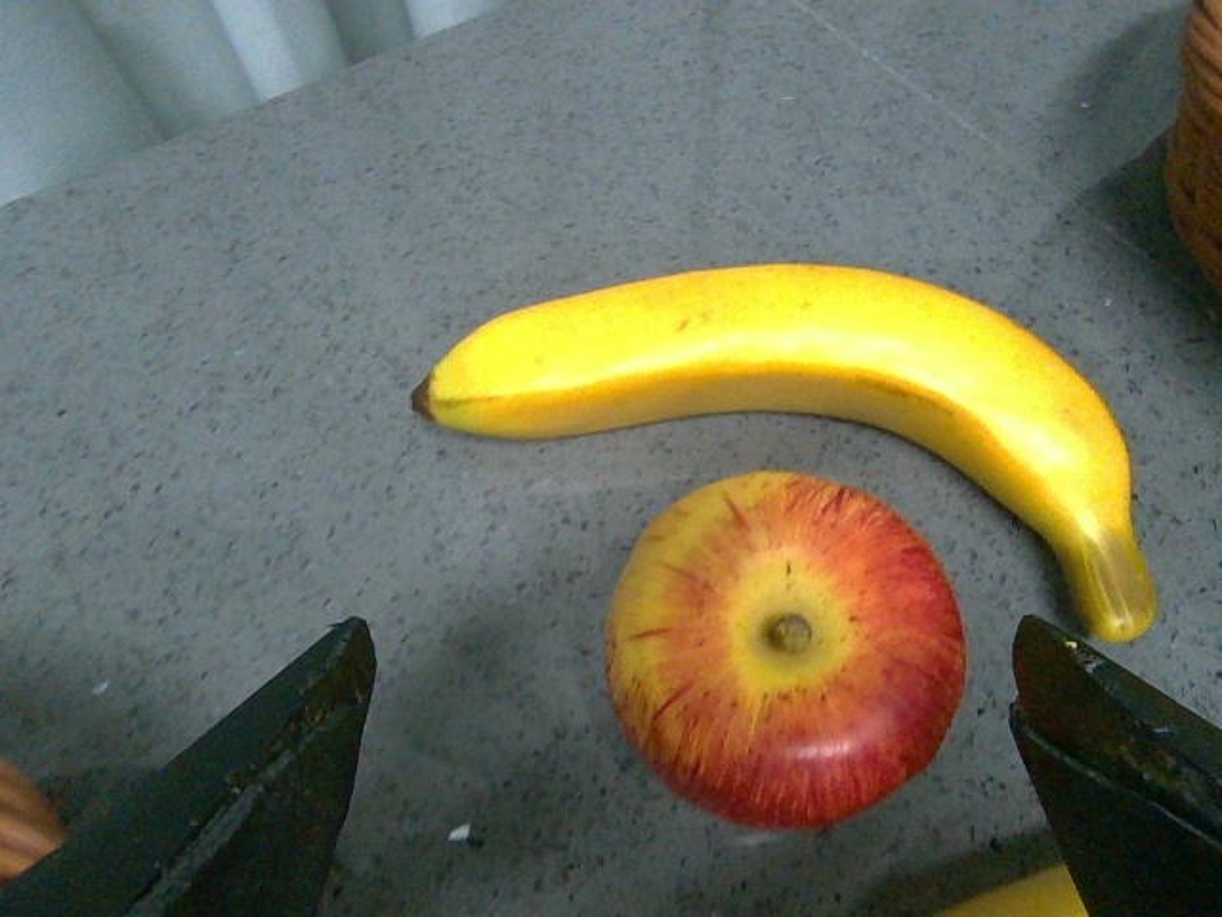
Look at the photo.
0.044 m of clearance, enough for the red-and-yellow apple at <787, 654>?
No

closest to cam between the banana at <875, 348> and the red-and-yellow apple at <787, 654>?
It looks like the red-and-yellow apple is nearer.

